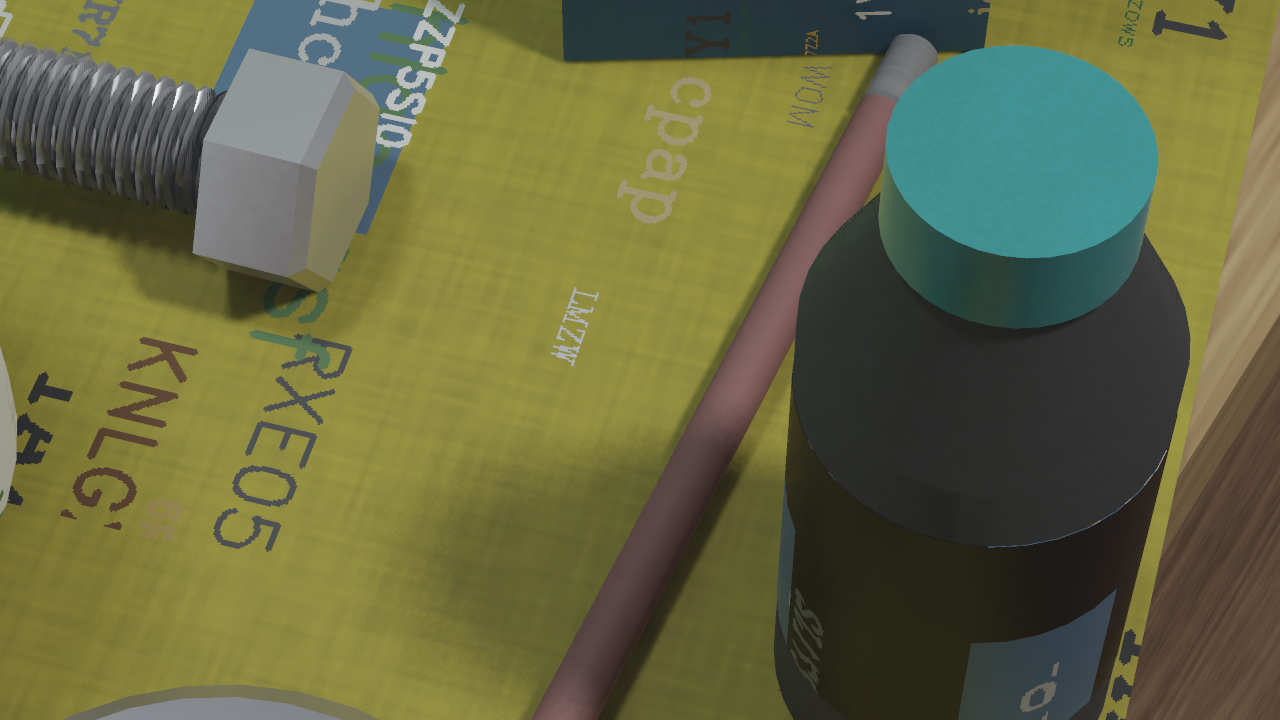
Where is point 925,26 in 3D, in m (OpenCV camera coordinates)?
(0.045, -0.052, 0.496)

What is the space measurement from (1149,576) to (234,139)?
0.145 m

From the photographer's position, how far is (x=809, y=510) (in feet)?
1.277

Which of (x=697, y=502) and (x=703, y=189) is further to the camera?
(x=703, y=189)

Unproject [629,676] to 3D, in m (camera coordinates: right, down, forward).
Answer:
(-0.001, 0.044, 0.437)

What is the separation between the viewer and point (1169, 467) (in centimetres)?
45.7

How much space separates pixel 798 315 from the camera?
1.234 ft

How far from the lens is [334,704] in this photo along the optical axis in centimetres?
39.9

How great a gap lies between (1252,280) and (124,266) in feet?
0.560

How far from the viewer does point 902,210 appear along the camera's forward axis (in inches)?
13.58

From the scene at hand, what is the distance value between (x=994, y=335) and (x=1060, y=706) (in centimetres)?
7.8

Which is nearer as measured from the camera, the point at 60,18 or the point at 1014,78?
the point at 1014,78

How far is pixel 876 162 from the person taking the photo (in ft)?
1.578

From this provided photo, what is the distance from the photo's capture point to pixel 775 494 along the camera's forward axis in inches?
17.88

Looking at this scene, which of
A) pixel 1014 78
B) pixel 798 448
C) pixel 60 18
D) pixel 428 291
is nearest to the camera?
pixel 1014 78

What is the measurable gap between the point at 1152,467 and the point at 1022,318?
0.037 m

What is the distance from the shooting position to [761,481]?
455mm
